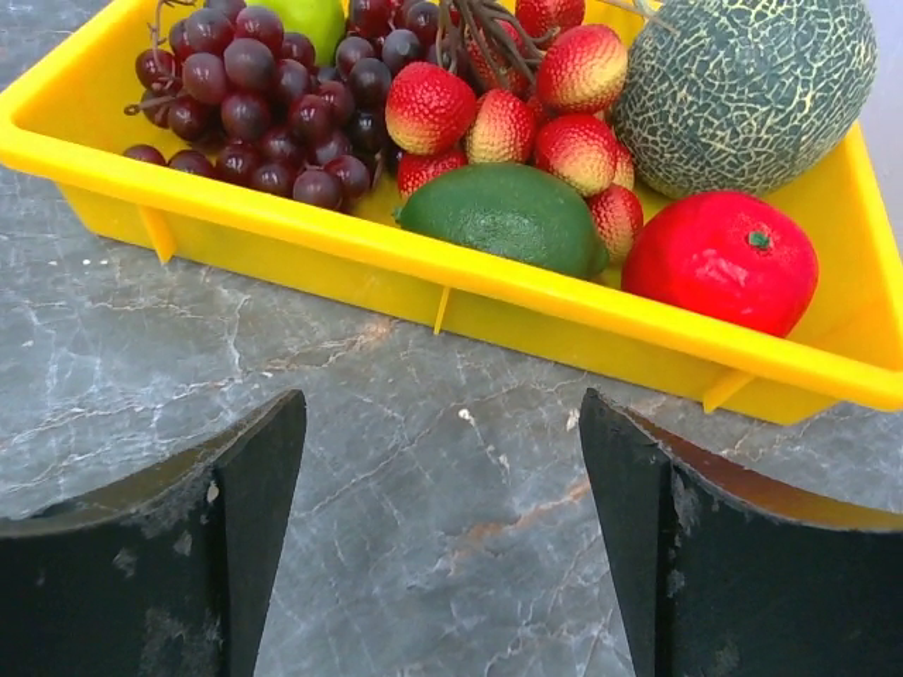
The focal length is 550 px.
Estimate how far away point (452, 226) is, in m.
0.220
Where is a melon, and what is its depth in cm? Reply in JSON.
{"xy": [738, 98], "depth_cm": 24.0}
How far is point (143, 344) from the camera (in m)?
0.231
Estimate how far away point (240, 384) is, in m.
0.228
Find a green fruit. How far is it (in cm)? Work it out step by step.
Pixel: (510, 210)
Edges: (423, 185), (597, 234)
Apparent span = √((597 − 423)² + (234 − 185)²) = 181 px
Actual span ≈ 7.5 cm
Distance from the camera = focal length × actual span ÷ apparent span = 550 × 7.5 ÷ 181 = 22.8 cm
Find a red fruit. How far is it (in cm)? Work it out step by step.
Pixel: (720, 254)
Edges: (642, 229), (817, 281)
Apparent span = √((817 − 642)² + (281 − 229)²) = 183 px
Actual span ≈ 7.2 cm
Distance from the camera = focal length × actual span ÷ apparent span = 550 × 7.2 ÷ 183 = 21.6 cm
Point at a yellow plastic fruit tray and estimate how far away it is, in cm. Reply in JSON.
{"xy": [861, 344], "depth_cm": 22.7}
